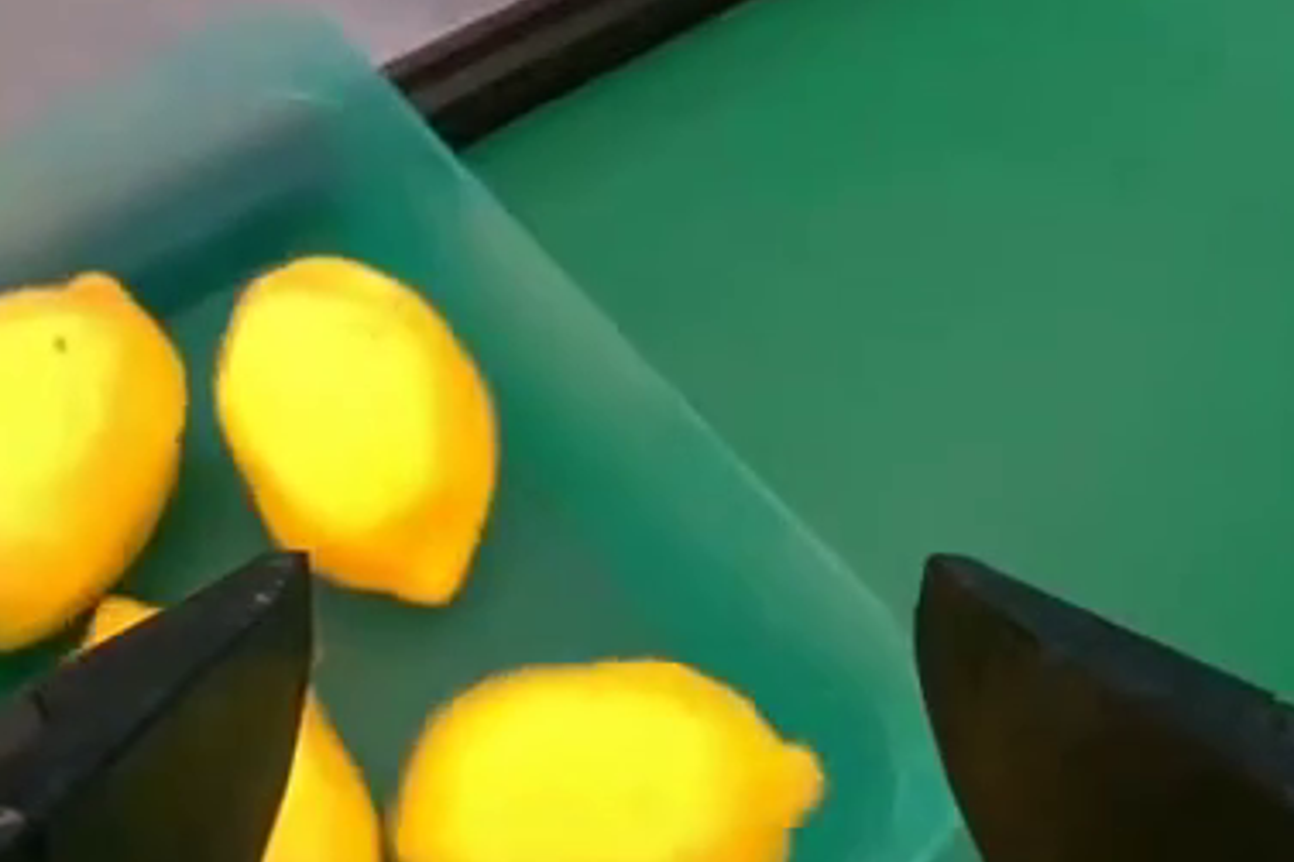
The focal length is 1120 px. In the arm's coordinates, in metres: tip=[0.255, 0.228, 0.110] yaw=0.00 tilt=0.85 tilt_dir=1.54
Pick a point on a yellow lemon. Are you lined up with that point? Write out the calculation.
Yellow lemon: pixel (612, 795)
Where the gripper would land if lowered vertically: (567, 762)
Error right in the image ~ 0.007 m
Error up in the image ~ -0.005 m
Image right, in the arm's axes = (cos(yaw), sin(yaw)) = (cos(0.00), sin(0.00)) = (1.000, 0.000)
Image up, in the arm's axes = (-sin(yaw), cos(yaw)) = (0.000, 1.000)
Move = error right * image right + error up * image up = 0.007 * (1.000, 0.000) + (-0.005) * (0.000, 1.000) = (0.007, -0.005) m
Target = tip + move = (0.255, 0.228) + (0.007, -0.005) = (0.262, 0.223) m
Length of the move = sqrt(0.007**2 + (-0.005)**2) = 0.009 m
Lined up (within 0.02 m)? 0.009 < 0.02, so yes
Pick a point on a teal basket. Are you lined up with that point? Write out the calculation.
Teal basket: pixel (245, 159)
Where the gripper would land if lowered vertically: (567, 762)
Error right in the image ~ -0.064 m
Error up in the image ~ 0.120 m
Image right, in the arm's axes = (cos(yaw), sin(yaw)) = (cos(0.00), sin(0.00)) = (1.000, 0.000)
Image up, in the arm's axes = (-sin(yaw), cos(yaw)) = (0.000, 1.000)
Move = error right * image right + error up * image up = -0.064 * (1.000, 0.000) + 0.120 * (0.000, 1.000) = (-0.064, 0.120) m
Target = tip + move = (0.255, 0.228) + (-0.064, 0.120) = (0.191, 0.348) m
Length of the move = sqrt((-0.064)**2 + 0.120**2) = 0.136 m
Lined up (within 0.02 m)? 0.136 >= 0.02, so no
